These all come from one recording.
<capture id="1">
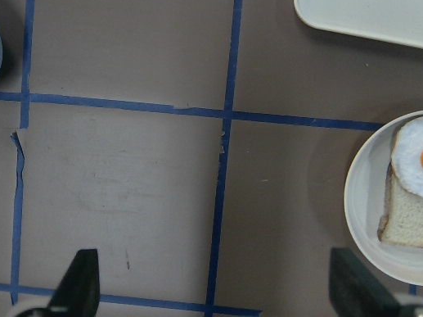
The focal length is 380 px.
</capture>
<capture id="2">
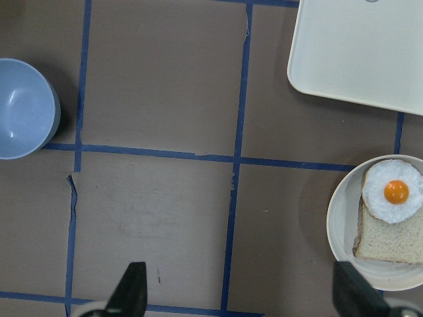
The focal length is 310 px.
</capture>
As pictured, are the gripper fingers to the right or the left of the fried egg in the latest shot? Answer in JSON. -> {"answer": "left"}
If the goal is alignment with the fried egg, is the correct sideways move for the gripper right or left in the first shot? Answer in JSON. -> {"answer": "right"}
